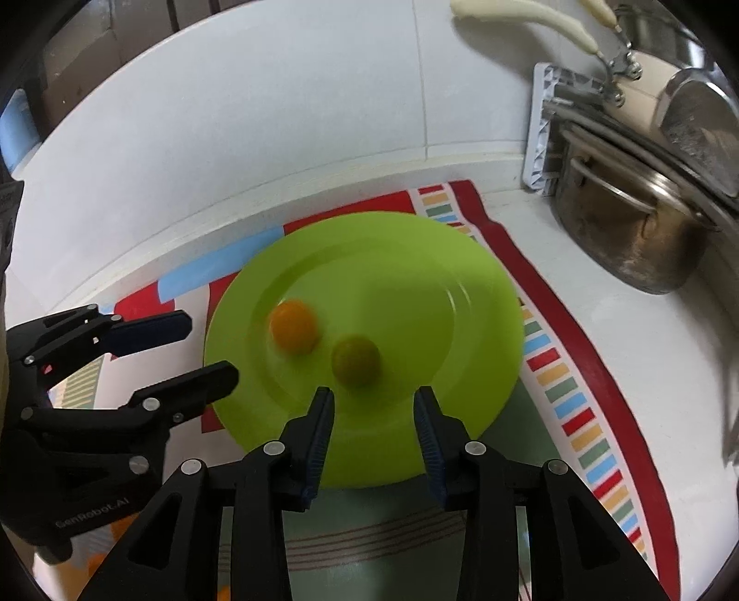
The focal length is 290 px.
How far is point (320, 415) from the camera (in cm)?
9.8
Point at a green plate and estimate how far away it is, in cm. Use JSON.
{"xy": [401, 280], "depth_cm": 21.2}
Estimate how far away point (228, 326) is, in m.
0.193
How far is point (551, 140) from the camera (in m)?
0.220
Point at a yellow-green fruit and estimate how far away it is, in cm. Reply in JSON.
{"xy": [355, 358], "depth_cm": 16.2}
